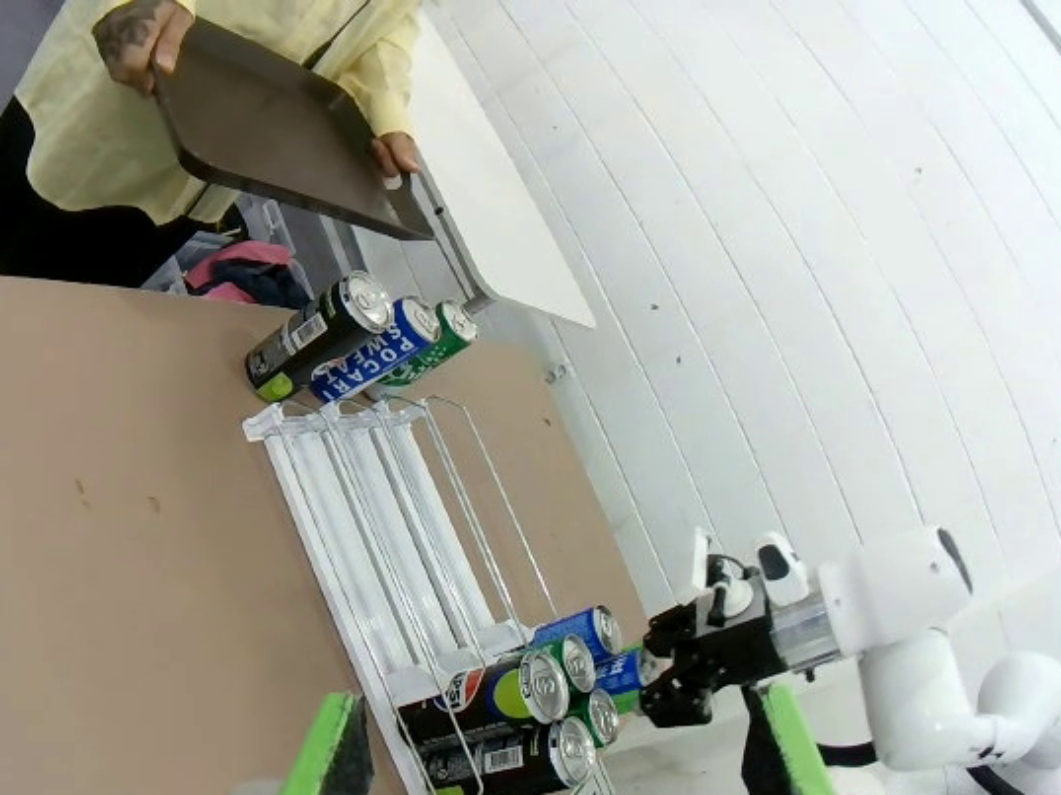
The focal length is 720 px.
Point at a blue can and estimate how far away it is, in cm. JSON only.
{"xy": [411, 334], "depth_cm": 61.8}
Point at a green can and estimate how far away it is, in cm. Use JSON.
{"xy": [460, 330], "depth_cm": 67.8}
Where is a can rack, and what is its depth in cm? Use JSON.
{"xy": [407, 602], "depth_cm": 64.8}
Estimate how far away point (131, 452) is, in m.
0.477
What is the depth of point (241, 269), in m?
1.782
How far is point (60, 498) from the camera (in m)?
0.417
